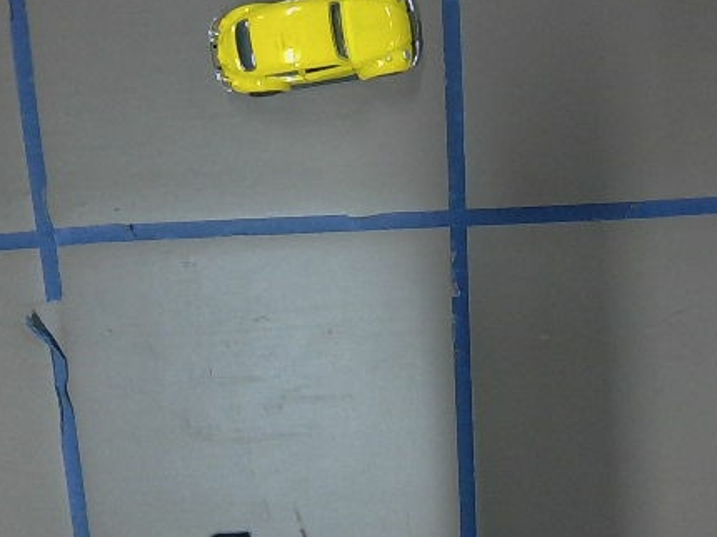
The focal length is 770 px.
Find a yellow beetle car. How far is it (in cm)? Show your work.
Position in the image: (272, 47)
Opposite edges: (211, 57), (419, 23)
Span in pixels = sqrt((419 - 211)^2 + (57 - 23)^2) = 211 px
Real span ≈ 11.5 cm
Distance = focal length * real span / span in pixels = 770 * 11.5 / 211 = 42.0 cm
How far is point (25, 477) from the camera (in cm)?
47.8
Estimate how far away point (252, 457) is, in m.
0.477
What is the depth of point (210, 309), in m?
0.461
